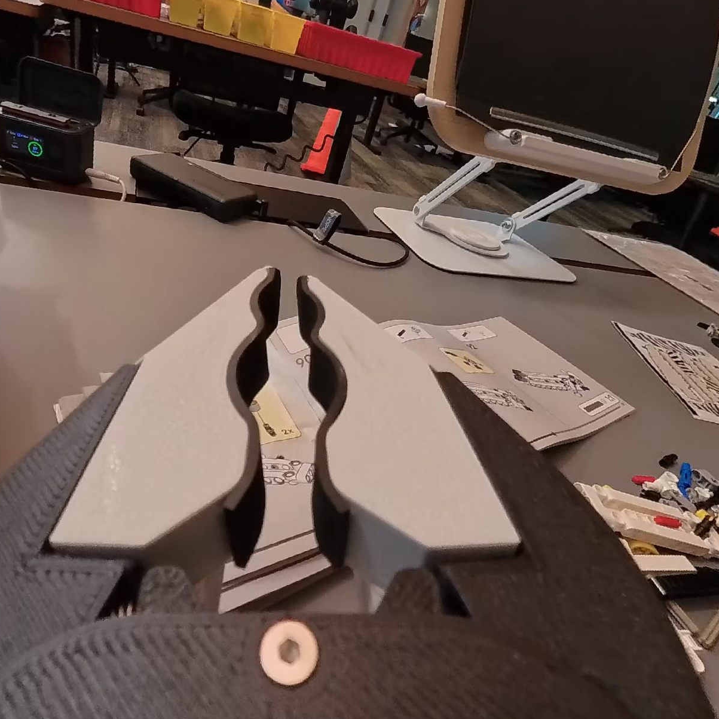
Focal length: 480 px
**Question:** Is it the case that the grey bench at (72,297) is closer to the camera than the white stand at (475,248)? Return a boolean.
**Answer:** true

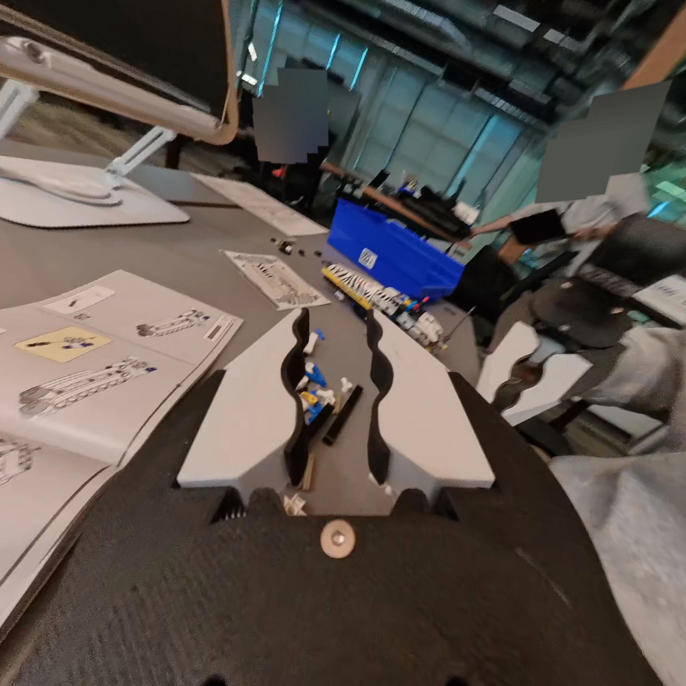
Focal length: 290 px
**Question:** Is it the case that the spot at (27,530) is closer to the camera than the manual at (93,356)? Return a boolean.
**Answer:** true

